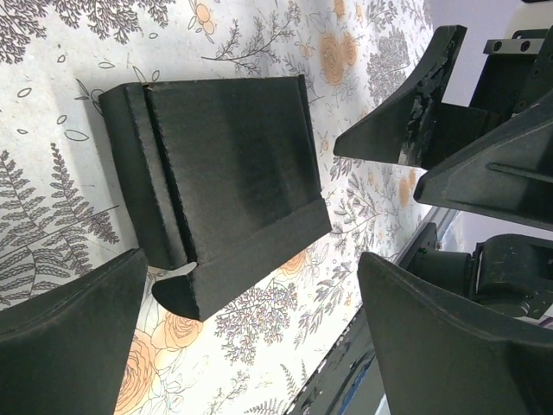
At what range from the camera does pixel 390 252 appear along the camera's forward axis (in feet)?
1.448

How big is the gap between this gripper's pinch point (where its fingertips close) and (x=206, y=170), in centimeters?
4.8

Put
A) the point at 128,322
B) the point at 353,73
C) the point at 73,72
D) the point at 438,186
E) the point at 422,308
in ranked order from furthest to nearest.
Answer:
the point at 353,73 → the point at 438,186 → the point at 73,72 → the point at 128,322 → the point at 422,308

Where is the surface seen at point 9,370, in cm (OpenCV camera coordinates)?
(-4.8, 3.0, 6.4)

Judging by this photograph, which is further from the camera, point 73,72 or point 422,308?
point 73,72

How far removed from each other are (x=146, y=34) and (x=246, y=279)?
0.426ft

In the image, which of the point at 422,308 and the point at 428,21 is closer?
the point at 422,308

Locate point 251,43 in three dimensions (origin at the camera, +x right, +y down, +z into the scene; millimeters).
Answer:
(-17, -106, 241)

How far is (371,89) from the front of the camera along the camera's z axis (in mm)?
400

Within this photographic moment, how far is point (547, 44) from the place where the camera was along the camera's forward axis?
0.209 m

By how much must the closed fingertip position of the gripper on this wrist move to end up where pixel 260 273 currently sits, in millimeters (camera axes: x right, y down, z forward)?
(1, 14, 46)

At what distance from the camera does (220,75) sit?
0.715 feet

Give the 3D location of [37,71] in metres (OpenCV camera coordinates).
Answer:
(-0.092, -0.052, 0.138)

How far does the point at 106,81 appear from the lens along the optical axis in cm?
16.1

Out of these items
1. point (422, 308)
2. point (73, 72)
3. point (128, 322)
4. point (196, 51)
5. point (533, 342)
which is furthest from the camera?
point (196, 51)

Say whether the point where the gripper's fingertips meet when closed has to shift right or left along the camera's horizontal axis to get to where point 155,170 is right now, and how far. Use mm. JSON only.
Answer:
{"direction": "left", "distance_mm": 41}

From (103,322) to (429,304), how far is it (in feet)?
0.293

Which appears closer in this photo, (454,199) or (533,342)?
(533,342)

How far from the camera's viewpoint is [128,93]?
14.0 centimetres

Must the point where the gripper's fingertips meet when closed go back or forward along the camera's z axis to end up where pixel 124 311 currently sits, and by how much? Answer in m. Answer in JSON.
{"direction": "back", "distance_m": 0.026}

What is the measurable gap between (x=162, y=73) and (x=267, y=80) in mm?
57

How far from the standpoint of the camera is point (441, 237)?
2.033 ft

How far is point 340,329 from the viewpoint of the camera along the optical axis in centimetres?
33.8

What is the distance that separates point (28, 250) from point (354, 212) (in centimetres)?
28.5

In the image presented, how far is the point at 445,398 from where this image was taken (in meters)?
0.083

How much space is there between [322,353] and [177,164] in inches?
8.86

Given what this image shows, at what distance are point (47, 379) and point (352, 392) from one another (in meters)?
0.332
